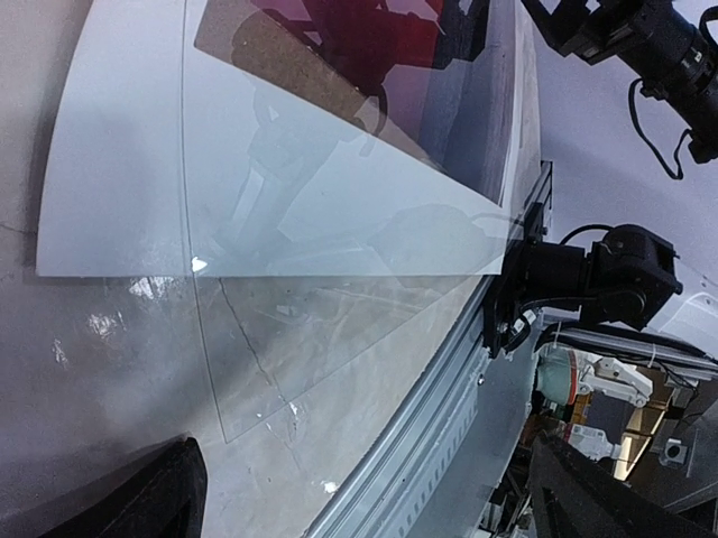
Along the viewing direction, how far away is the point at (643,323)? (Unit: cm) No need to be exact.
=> roughly 28 centimeters
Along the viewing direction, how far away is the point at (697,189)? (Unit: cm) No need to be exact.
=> roughly 38 centimeters
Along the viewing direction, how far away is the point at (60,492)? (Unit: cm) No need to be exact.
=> roughly 6 centimeters
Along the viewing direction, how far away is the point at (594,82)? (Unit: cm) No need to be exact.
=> roughly 40 centimeters
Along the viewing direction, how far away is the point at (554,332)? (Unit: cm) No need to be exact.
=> roughly 61 centimeters
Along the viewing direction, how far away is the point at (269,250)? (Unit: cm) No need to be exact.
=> roughly 11 centimeters
